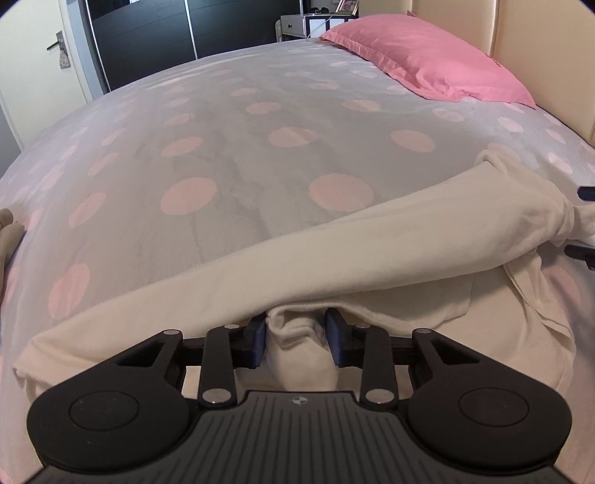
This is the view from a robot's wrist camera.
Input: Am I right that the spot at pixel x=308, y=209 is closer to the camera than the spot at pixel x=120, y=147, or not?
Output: yes
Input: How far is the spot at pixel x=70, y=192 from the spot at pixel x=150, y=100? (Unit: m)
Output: 0.445
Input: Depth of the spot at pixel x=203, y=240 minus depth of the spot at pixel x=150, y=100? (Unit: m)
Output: -0.391
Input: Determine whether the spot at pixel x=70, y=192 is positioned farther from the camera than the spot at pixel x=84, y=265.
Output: yes
